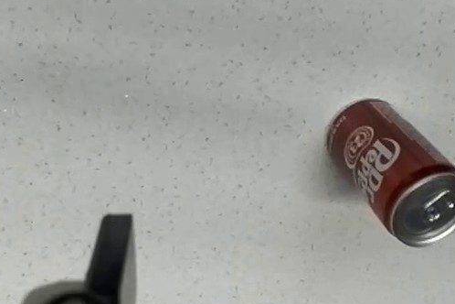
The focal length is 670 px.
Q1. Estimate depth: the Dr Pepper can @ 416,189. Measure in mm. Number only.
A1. 396

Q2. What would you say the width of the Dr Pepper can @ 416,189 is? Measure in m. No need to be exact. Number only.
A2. 0.05

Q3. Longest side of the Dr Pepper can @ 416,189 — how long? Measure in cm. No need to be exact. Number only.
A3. 11

